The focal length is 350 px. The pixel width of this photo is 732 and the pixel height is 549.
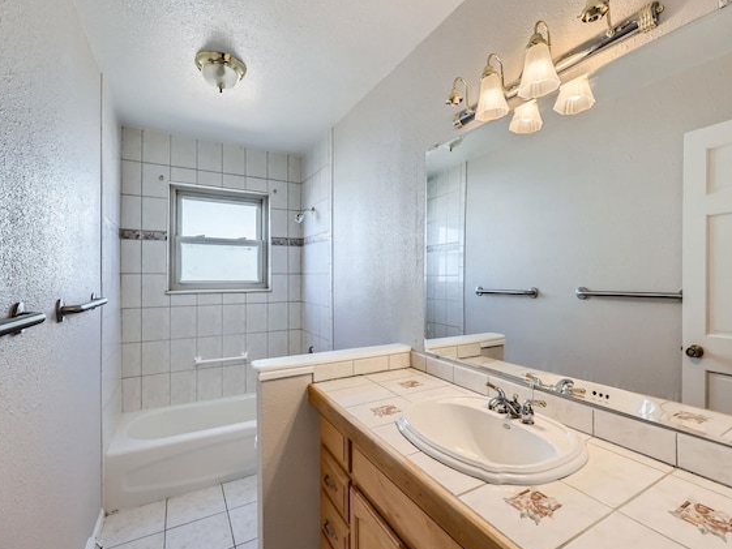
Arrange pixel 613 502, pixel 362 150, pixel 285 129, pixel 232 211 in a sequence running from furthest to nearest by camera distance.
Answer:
1. pixel 232 211
2. pixel 285 129
3. pixel 362 150
4. pixel 613 502

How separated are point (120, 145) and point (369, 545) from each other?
2.86m

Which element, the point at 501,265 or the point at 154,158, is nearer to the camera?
the point at 501,265

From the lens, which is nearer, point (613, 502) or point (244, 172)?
point (613, 502)

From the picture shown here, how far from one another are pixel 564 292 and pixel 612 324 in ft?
0.52

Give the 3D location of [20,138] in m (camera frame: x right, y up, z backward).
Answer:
(-0.90, 0.36, -0.95)

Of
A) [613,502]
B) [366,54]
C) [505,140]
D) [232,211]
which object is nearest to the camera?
[613,502]

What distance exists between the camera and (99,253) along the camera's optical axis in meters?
1.85

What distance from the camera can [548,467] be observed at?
74 centimetres

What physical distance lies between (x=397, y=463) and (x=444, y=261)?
877 millimetres

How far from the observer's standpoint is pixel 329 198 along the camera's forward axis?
101 inches

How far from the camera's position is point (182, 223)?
2.85m

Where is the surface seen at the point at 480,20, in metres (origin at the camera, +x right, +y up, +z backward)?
(0.44, 0.97, -1.29)

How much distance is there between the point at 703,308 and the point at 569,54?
77cm

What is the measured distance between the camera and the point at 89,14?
1463 mm

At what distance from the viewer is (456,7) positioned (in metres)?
1.39

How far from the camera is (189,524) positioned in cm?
191

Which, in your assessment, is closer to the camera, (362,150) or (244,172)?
(362,150)

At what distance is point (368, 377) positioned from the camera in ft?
4.97

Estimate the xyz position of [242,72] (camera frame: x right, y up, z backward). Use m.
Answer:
(-0.63, 1.04, -1.80)

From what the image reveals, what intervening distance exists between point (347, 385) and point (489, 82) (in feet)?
4.02

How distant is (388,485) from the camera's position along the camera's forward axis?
0.93 m

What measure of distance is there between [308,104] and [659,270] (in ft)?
6.68
